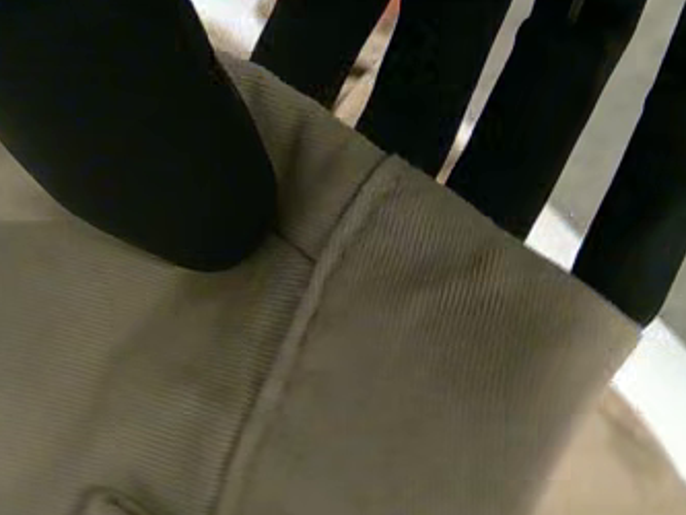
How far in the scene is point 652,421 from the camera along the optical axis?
1.550ft

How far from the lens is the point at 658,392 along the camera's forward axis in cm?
52.3

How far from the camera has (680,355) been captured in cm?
62.5

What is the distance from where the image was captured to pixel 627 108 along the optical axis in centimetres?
69.8
